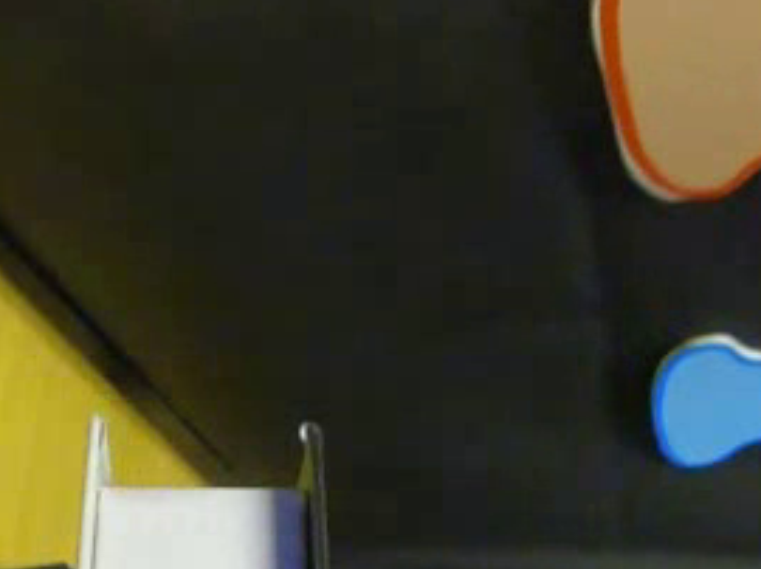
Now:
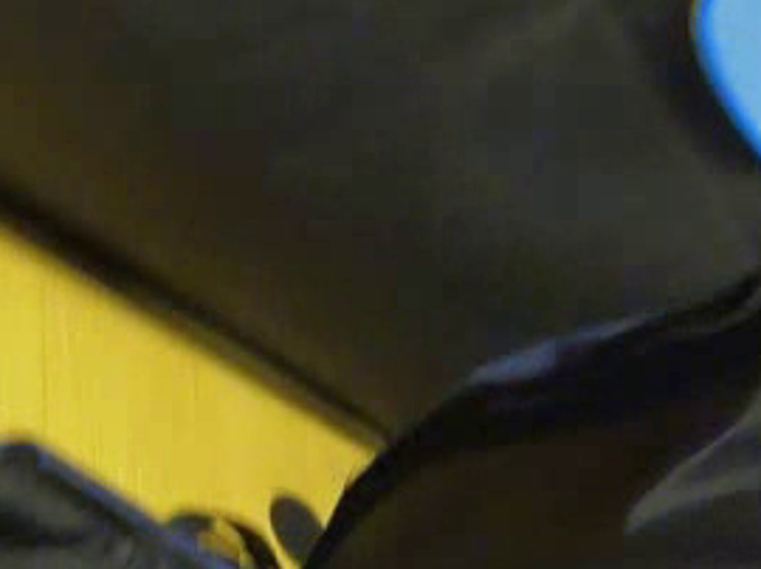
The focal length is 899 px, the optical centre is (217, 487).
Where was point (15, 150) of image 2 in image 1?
[104, 278]
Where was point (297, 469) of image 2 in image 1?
hidden
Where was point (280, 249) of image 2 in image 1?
[263, 398]
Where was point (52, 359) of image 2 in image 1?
[46, 414]
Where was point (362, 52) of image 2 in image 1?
[405, 314]
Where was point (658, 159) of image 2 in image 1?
[577, 422]
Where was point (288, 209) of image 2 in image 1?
[286, 379]
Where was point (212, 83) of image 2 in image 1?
[284, 296]
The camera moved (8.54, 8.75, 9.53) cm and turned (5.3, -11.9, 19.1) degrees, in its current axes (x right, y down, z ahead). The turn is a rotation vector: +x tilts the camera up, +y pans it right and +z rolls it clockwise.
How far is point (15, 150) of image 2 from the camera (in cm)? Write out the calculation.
Match in image 1: (104, 278)
Lens distortion: too large to triangulate
Depth ≈ 32.9 cm
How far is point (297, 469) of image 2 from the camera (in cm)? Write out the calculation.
Match in image 1: hidden, so can't triangulate
Depth ≈ 54.1 cm
